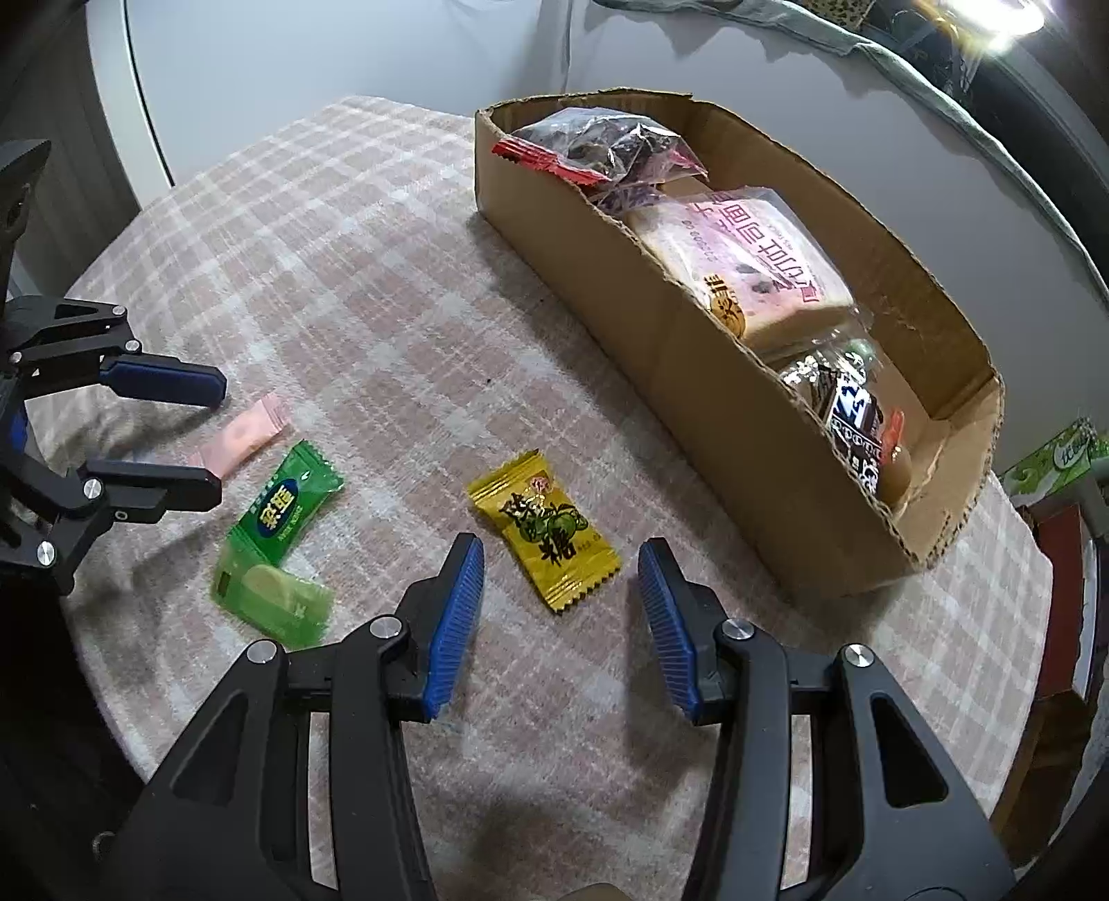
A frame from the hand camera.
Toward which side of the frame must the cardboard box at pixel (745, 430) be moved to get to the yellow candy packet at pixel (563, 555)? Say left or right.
left
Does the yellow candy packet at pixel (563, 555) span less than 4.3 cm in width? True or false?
true
